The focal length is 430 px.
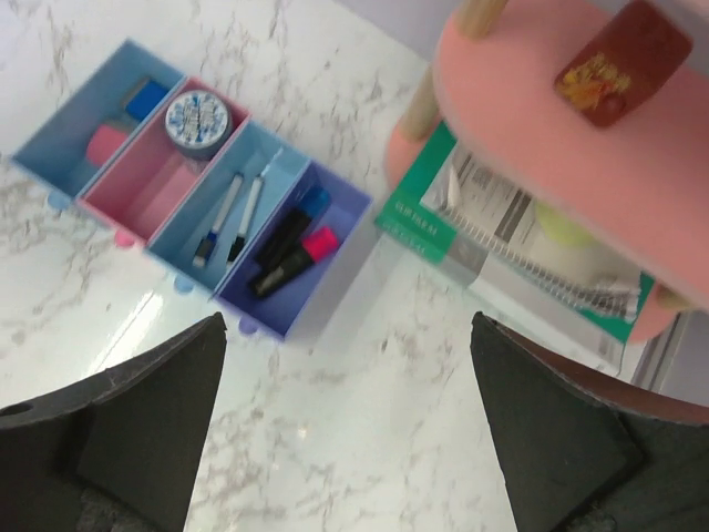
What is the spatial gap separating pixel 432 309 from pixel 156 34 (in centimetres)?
45.9

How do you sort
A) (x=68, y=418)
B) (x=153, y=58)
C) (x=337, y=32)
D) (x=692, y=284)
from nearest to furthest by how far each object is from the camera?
(x=68, y=418) < (x=692, y=284) < (x=153, y=58) < (x=337, y=32)

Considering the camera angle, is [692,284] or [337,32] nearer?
[692,284]

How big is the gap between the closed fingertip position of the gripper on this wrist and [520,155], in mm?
240

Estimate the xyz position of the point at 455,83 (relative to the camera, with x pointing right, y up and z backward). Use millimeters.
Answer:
(79, 140, -329)

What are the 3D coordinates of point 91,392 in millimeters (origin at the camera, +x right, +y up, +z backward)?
(-51, -25, -84)

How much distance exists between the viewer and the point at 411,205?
464 mm

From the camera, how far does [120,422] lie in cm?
8.1

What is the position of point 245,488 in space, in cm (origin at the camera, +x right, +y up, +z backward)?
(-10.6, -21.9, -42.6)

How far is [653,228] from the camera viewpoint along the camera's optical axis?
0.33 metres

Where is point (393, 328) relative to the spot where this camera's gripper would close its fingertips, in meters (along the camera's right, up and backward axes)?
(0.048, -0.047, -0.332)

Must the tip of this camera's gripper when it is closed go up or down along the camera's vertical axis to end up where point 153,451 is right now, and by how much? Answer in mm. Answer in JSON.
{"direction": "down", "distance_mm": 20}

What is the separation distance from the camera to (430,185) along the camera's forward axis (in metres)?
0.47

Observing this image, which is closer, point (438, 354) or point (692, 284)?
point (692, 284)

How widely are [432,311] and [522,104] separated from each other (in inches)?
9.48

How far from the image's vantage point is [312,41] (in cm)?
54.0

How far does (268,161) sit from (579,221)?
32.6 centimetres

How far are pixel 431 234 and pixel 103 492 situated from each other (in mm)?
414

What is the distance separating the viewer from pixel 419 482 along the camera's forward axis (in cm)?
45.2

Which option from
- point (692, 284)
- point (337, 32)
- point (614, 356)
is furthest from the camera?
point (337, 32)

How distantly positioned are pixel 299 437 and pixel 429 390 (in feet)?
0.48

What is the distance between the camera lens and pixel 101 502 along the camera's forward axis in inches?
2.97

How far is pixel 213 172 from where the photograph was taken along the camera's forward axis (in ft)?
1.38

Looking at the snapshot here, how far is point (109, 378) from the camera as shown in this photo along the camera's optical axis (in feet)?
0.30

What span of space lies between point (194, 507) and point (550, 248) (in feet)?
1.49

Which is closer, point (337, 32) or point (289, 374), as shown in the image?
point (289, 374)

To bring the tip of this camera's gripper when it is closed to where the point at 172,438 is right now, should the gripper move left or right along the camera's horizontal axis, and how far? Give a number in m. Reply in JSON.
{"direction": "left", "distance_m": 0.042}
